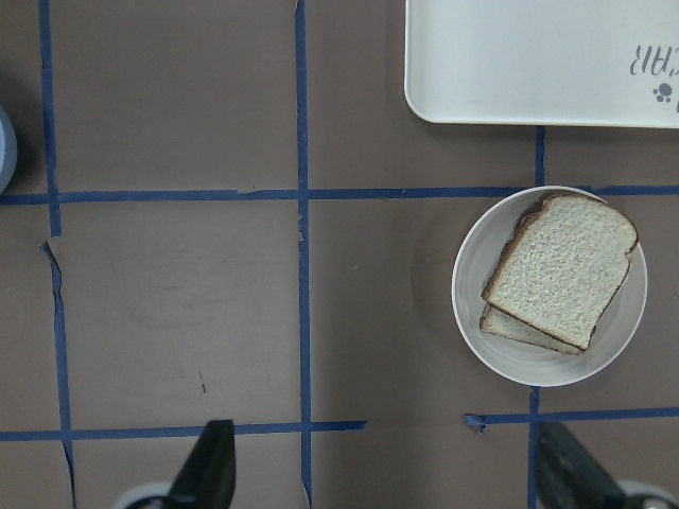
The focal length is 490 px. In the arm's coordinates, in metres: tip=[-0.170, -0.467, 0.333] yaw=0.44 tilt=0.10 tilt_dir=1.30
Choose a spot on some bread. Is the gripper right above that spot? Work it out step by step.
Bread: at (562, 267)
Going straight down, the gripper lands at: (335, 302)
Gap right in the image ≈ 0.214 m
Gap up in the image ≈ 0.031 m
Image right, in the arm's axes = (cos(yaw), sin(yaw)) = (cos(0.44), sin(0.44)) = (0.905, 0.426)
Image up, in the arm's axes = (-sin(yaw), cos(yaw)) = (-0.426, 0.905)
Move = gap right × image right + gap up × image up = 0.214 × (0.905, 0.426) + 0.031 × (-0.426, 0.905) = (0.180, 0.119) m
Goal = tip + move = (-0.170, -0.467) + (0.180, 0.119) = (0.010, -0.348) m
Length of the move = √(0.180² + 0.119²) = 0.216 m
Lined up (within 0.02 m)? 0.216 ≥ 0.02, so no
